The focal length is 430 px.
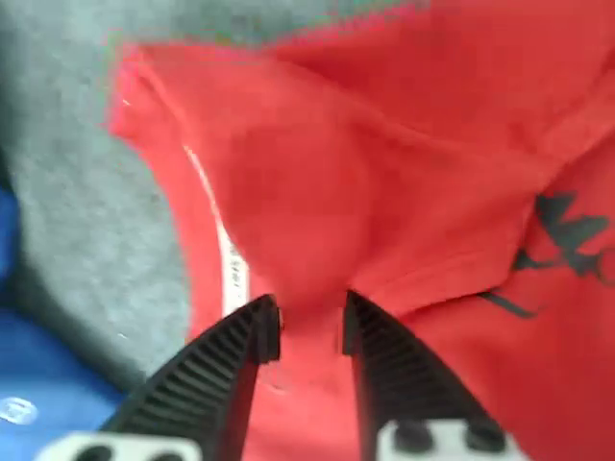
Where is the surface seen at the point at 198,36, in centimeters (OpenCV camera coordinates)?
(-4.2, -7.7, 17.1)

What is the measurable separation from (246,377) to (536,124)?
139 mm

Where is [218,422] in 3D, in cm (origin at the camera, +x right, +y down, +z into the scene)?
(-1.6, 3.6, 8.2)

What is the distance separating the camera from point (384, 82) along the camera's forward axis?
16.2 centimetres

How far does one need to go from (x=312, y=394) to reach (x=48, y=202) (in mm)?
142

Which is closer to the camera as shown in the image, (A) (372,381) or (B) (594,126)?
(A) (372,381)

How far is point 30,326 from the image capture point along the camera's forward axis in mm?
202

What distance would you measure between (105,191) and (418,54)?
140 mm

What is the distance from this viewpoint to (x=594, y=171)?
15.6 cm

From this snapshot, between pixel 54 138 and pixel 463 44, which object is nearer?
pixel 463 44

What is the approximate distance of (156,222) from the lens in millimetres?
189

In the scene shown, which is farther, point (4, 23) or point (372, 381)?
point (4, 23)

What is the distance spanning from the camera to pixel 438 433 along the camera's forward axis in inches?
2.94

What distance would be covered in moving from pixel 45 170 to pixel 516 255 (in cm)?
19.6

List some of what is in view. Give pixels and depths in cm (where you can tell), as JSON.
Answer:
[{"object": "red shirt", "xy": [317, 192]}, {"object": "blue shirt", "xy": [38, 385], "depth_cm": 18.4}]

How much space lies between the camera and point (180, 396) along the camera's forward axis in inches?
3.48

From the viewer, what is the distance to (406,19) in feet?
0.515

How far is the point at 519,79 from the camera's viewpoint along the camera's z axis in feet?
0.528
